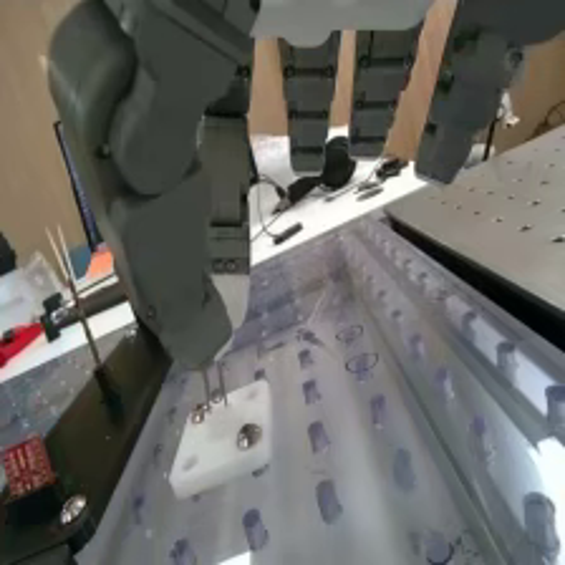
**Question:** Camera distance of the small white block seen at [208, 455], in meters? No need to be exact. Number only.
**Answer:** 0.13

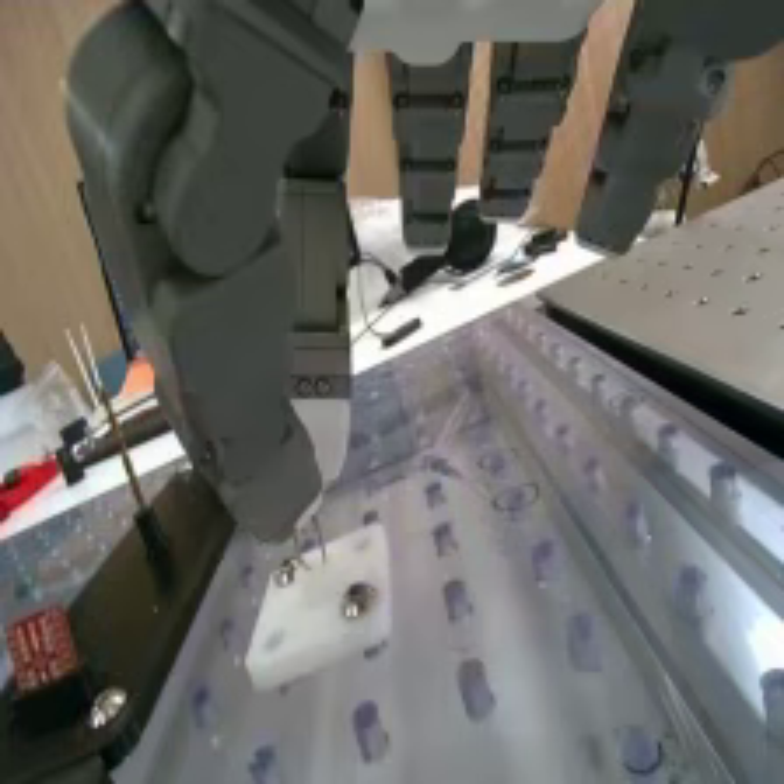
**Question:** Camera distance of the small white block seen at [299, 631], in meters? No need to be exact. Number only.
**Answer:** 0.13

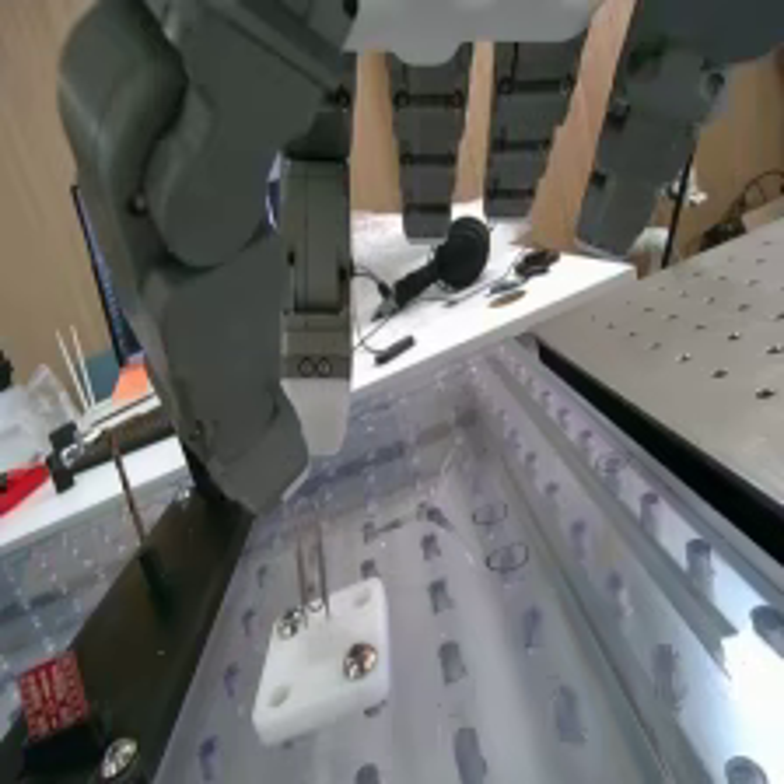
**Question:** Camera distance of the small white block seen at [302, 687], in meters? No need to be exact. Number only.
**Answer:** 0.14

